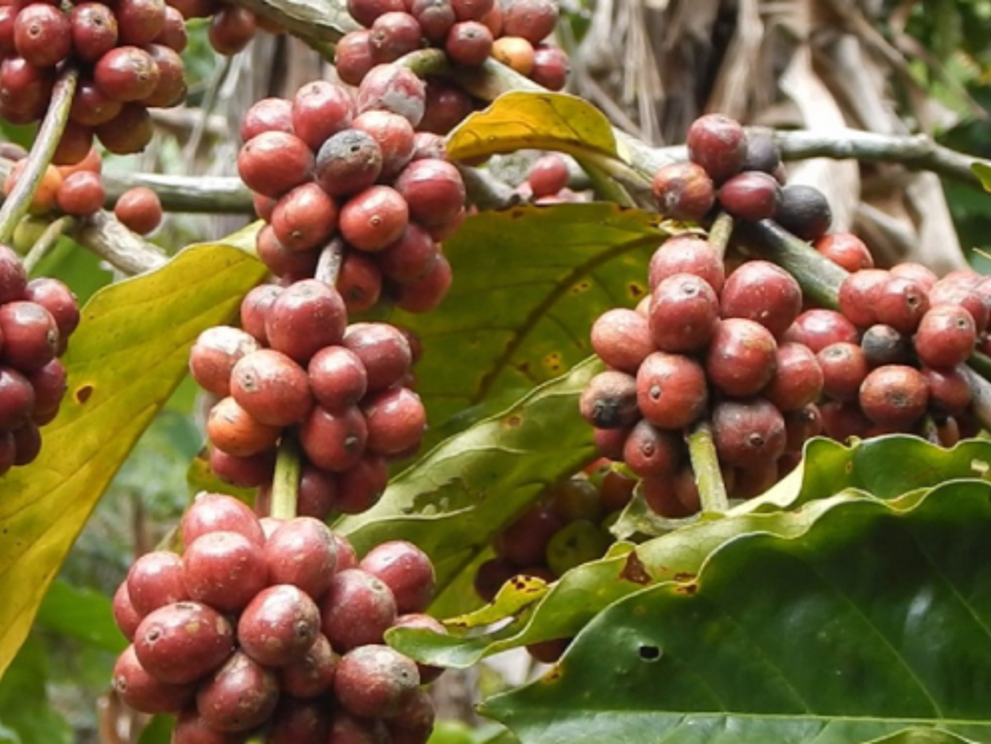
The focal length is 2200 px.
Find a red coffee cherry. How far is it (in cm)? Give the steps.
Pixel: (184, 643)
Edge pixels: (134, 651), (233, 633)
Apparent size = √((233 − 134)² + (651 − 633)²) = 101 px
Physical size ≈ 1.5 cm
Depth = focal length × physical size ÷ apparent size = 2200 × 1.5 ÷ 101 = 32.7 cm
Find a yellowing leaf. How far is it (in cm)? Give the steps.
Pixel: (534, 128)
Edge pixels: (450, 134), (609, 124)
Apparent size = √((609 − 450)² + (134 − 124)²) = 159 px
Physical size ≈ 3.1 cm
Depth = focal length × physical size ÷ apparent size = 2200 × 3.1 ÷ 159 = 42.9 cm
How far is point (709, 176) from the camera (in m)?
0.424
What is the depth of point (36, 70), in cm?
42.9
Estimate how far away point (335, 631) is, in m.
0.335
